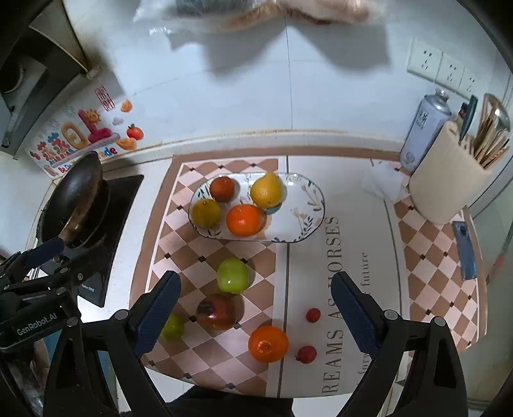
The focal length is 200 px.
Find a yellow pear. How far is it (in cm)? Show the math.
Pixel: (267, 189)
Edges: (253, 202), (282, 182)
Span in the image = √((282 - 253)² + (202 - 182)²) = 35 px
Actual span ≈ 6.8 cm
Depth = focal length · actual span / span in the image = 200 · 6.8 / 35 = 38.9 cm
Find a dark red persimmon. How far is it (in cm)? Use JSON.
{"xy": [216, 311], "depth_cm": 27.3}
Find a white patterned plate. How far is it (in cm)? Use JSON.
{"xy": [304, 205], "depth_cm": 40.0}
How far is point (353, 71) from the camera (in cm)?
29.1
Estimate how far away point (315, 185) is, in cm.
39.3
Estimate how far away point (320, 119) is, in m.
0.425
